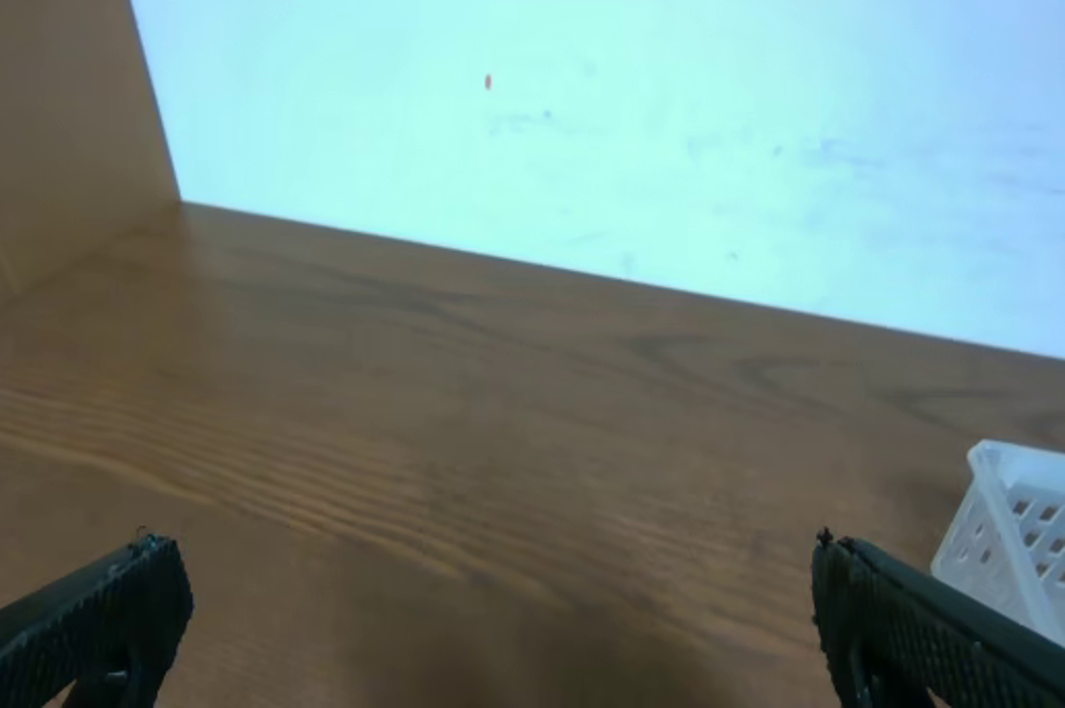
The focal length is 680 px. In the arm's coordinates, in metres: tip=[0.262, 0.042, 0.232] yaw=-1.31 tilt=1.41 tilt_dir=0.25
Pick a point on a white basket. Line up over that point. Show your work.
White basket: at (1034, 491)
Spot straight below the gripper: below the picture
Error right in the picture ≈ 0.288 m
Error up in the picture ≈ 0.176 m
Picture right, in the arm's axes = (cos(yaw), sin(yaw)) = (cos(-1.31), sin(-1.31)) = (0.258, -0.966)
Picture up, in the arm's axes = (-sin(yaw), cos(yaw)) = (0.966, 0.258)
Move = error right × picture right + error up × picture up = 0.288 × (0.258, -0.966) + 0.176 × (0.966, 0.258) = (0.244, -0.233) m
Target = tip + move = (0.262, 0.042) + (0.244, -0.233) = (0.506, -0.191) m
Distance to move = √(0.244² + (-0.233)²) = 0.337 m
Already lined up (within 0.02 m)? 0.337 ≥ 0.02, so no
